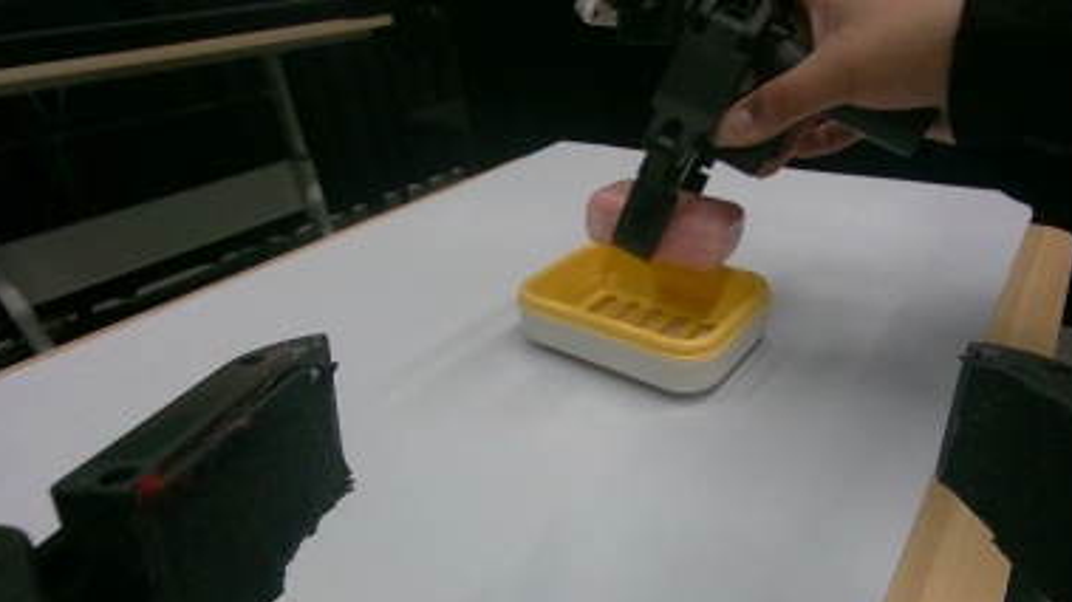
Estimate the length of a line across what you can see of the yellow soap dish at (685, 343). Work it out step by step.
Real size ≈ 13.5 cm
Edges: (518, 298), (758, 338)
Size in pixels = √((758 - 518)² + (338 - 298)²) = 243 px
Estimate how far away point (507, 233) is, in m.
0.533
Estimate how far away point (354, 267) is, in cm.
49.5
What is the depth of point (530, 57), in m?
1.246
